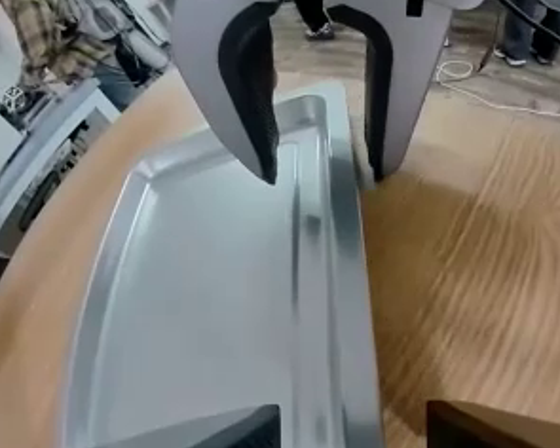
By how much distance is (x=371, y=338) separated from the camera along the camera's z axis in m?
0.10

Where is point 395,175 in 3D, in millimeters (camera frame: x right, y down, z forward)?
(64, -29, 154)

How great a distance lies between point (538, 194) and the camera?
0.355ft

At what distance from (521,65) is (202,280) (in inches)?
79.33

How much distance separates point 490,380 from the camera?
0.261 ft

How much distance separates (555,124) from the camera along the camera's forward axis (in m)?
0.95

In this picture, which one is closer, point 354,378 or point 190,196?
point 354,378

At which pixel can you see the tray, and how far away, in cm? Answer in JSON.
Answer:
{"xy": [200, 291], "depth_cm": 17.2}

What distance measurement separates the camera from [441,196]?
0.13 metres

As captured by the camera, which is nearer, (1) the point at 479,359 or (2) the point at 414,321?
(1) the point at 479,359

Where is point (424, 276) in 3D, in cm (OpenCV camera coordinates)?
(6.4, 2.3, 11.6)

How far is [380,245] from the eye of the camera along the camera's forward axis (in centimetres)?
13.4

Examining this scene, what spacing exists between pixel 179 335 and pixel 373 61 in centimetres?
17.3

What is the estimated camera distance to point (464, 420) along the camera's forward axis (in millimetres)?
54

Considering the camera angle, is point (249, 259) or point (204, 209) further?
point (204, 209)

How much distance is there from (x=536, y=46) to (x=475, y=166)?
1956 mm

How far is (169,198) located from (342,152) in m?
0.15

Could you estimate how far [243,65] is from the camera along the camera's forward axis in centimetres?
12.0
